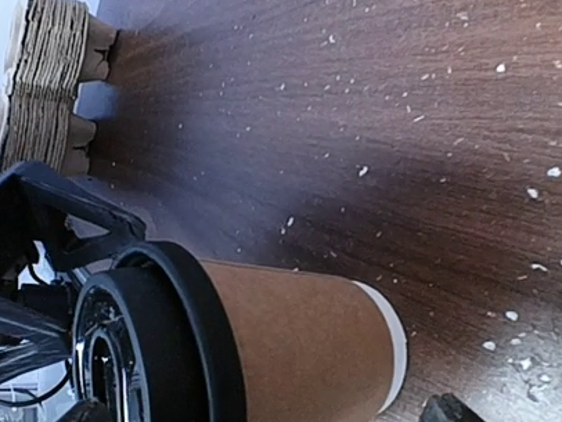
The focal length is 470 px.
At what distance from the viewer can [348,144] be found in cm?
20.4

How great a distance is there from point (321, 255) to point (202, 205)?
0.366ft

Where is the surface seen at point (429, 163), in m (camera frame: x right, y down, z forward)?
(0.056, -0.017, 0.171)

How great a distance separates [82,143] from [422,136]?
42.2 centimetres

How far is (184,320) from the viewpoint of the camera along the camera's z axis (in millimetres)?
119

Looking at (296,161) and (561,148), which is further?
(296,161)

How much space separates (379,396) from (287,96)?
15.3cm

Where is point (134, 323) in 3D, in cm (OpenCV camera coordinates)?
(-3.7, 2.9, 11.3)

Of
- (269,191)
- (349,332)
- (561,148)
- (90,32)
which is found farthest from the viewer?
(90,32)

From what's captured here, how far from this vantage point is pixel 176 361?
4.39 inches

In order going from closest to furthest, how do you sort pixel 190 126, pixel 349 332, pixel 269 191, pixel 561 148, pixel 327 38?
pixel 561 148, pixel 349 332, pixel 327 38, pixel 269 191, pixel 190 126

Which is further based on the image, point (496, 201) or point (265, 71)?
point (265, 71)

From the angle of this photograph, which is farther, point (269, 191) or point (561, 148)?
point (269, 191)

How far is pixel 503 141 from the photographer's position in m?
0.15

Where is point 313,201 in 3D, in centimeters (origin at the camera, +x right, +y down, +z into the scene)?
(1.5, -0.5, 22.0)

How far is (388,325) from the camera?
0.17 metres

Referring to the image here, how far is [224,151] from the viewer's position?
0.28m

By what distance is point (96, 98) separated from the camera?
0.52 meters

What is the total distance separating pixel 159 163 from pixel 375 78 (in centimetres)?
21.0

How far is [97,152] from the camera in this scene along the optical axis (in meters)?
0.49

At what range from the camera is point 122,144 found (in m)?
0.42

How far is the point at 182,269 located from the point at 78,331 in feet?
0.18

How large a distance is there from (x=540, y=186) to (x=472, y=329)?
0.05m
